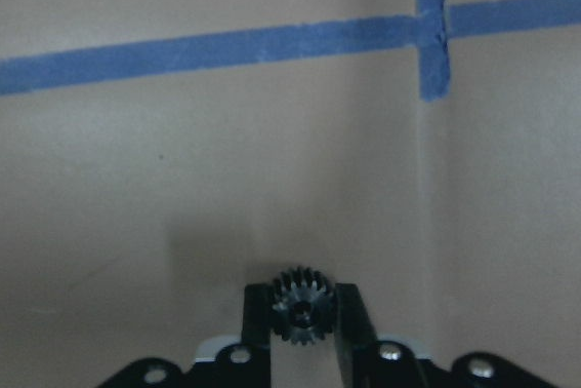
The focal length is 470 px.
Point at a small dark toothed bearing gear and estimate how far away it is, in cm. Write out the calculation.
Position in the image: (303, 306)
Opposite edges: (303, 268), (303, 344)
Apparent size = 344 - 268 = 76 px
Physical size ≈ 2.3 cm
Distance = focal length × physical size / apparent size = 470 × 2.3 / 76 = 14.2 cm
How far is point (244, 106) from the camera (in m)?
0.145
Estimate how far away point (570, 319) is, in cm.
16.8
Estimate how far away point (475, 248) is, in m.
0.160
